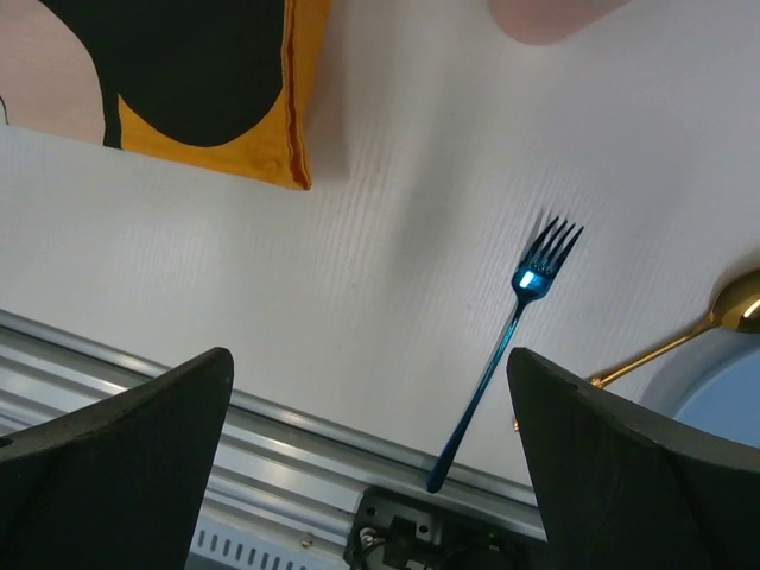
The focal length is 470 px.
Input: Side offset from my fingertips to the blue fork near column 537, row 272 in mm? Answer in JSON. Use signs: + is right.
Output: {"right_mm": 102}
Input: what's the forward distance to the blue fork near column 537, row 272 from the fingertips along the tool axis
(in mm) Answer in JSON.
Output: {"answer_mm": 113}
